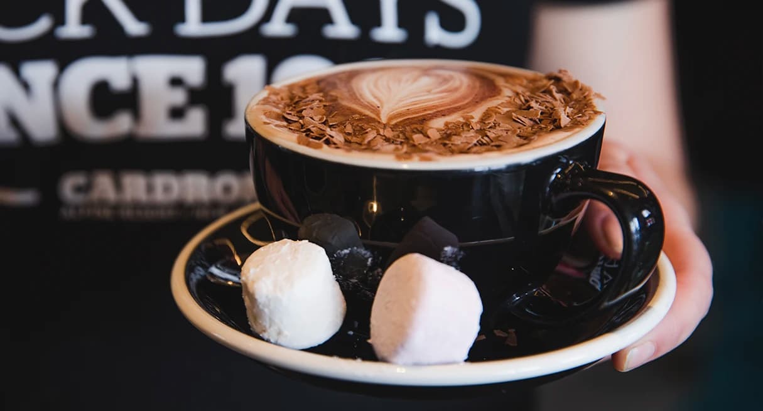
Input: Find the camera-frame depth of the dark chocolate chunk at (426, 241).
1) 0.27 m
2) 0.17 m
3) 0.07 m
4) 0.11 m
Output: 1
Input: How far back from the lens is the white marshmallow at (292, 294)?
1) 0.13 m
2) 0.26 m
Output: 2
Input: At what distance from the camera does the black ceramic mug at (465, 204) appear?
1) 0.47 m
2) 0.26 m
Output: 2
